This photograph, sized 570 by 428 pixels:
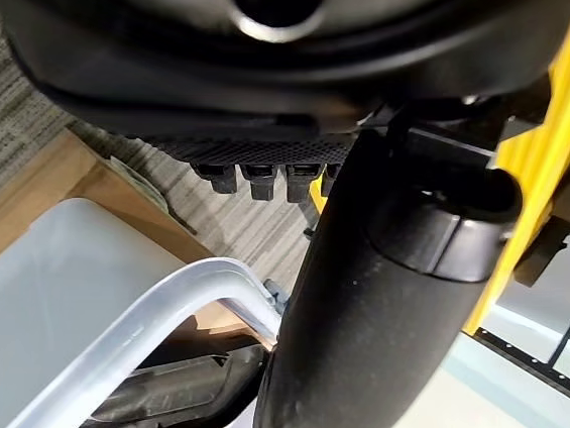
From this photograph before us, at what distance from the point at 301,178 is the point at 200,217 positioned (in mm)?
685

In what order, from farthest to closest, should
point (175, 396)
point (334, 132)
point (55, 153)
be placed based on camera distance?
point (55, 153)
point (175, 396)
point (334, 132)

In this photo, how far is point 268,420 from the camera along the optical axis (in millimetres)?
97

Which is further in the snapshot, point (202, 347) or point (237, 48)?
point (202, 347)

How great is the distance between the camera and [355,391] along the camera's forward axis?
0.253 ft

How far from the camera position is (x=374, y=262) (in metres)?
0.064

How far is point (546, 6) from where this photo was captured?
0.040m

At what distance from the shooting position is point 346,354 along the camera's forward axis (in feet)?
0.242

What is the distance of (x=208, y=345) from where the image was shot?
0.380 metres

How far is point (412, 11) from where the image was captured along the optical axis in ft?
0.141

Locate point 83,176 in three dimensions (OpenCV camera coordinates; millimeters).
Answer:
(-275, -51, 424)

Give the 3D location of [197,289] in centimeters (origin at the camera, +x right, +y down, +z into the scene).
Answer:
(-6.5, 5.6, 22.9)

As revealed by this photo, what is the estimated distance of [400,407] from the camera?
8.0 cm

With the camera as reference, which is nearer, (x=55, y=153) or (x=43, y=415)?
(x=43, y=415)

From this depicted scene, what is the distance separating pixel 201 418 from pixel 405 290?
0.446 m

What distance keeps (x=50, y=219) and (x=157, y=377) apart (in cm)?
23.8

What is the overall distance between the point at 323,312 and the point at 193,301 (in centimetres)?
17.5

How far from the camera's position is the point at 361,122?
6.2 centimetres

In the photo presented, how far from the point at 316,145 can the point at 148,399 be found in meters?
0.373

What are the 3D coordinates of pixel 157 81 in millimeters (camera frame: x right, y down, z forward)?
(-21, -22, 51)

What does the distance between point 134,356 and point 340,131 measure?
0.736ft

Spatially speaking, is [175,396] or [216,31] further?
[175,396]

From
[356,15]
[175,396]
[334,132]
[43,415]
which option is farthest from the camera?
[175,396]
